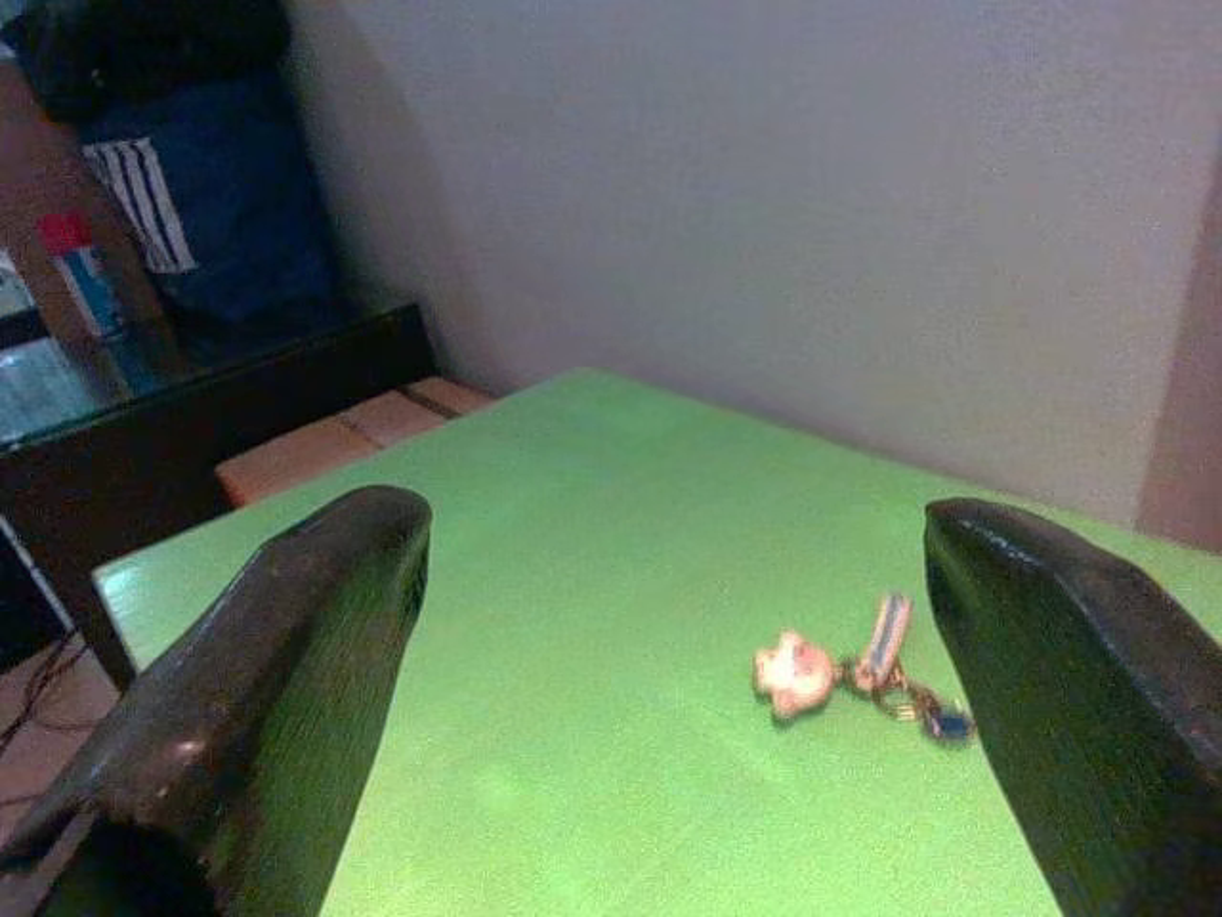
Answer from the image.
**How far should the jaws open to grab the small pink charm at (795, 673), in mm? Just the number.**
33

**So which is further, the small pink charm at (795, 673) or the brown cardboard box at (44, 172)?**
brown cardboard box

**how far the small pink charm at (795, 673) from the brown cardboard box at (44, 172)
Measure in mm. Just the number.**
1148

